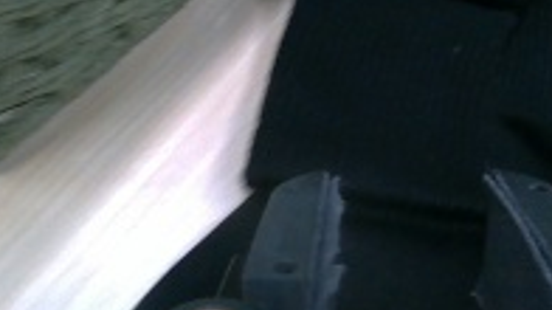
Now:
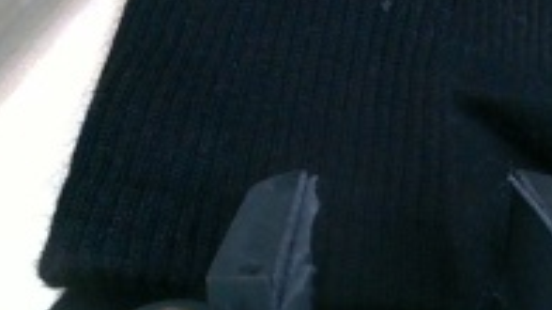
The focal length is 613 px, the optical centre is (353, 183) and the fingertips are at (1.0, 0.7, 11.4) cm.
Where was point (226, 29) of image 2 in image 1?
[349, 54]
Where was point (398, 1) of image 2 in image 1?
[465, 46]
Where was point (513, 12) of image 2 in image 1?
[543, 60]
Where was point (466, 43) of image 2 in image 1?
[507, 79]
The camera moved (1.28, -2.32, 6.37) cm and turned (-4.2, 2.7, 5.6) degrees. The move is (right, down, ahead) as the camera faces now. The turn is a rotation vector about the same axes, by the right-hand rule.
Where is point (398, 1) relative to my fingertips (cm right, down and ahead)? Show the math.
In image 1: (465, 46)
Lens distortion: small, but the shift is too small to rely on once the turn is undone
Depth by eye ≈ 14.1 cm
Right of the camera = (x - centre x) * depth / focal length = (398 - 353) * 14.1 / 613 = 1.0 cm
Down from the camera = (y - centre y) * depth / focal length = (1 - 183) * 14.1 / 613 = -4.2 cm
From the fingertips = (right, down, depth) - fingertips = (1.0, -4.2, 14.1) - (1.0, 0.7, 11.4) = (0.0, -4.9, 2.7) cm
Would the fingertips close on that exact spot? no
